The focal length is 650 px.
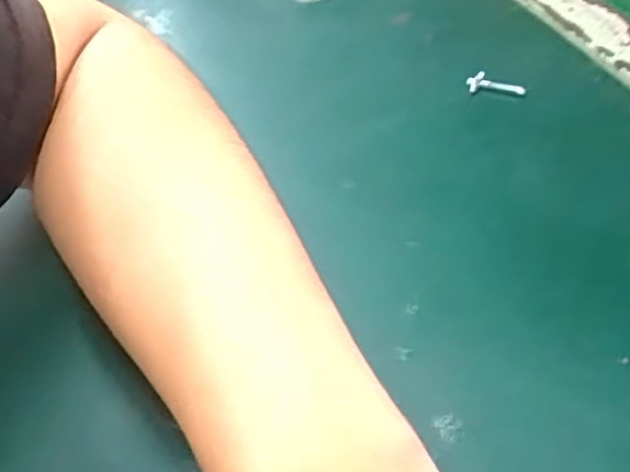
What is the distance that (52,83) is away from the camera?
0.247 meters

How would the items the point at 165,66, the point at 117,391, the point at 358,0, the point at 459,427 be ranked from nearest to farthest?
the point at 459,427 → the point at 117,391 → the point at 165,66 → the point at 358,0

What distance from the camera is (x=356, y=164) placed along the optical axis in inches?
12.94

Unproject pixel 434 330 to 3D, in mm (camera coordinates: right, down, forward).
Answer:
(46, 36, 251)

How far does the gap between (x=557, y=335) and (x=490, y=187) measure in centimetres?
8.3

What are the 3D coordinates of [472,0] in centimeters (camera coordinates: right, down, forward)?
(10.5, -15.6, 43.4)

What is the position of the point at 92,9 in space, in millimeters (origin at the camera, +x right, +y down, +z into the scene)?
(-94, -96, 278)

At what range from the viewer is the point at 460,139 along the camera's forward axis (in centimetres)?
33.1

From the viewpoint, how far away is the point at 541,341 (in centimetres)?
24.5

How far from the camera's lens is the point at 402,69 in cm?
39.0

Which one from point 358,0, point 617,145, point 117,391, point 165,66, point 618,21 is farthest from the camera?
point 358,0

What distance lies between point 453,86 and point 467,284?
0.147 m

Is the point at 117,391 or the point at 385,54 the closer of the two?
the point at 117,391

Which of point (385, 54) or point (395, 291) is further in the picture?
point (385, 54)

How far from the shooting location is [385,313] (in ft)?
0.858

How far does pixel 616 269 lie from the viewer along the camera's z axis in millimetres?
270

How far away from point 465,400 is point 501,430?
0.015 meters

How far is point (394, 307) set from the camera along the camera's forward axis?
0.858 feet

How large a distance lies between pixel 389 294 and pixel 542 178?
10.3 cm

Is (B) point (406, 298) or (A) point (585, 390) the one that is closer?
(A) point (585, 390)

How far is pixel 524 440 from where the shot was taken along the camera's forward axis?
218 mm

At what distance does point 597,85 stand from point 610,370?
0.187m

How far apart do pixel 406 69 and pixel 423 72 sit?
0.012 meters
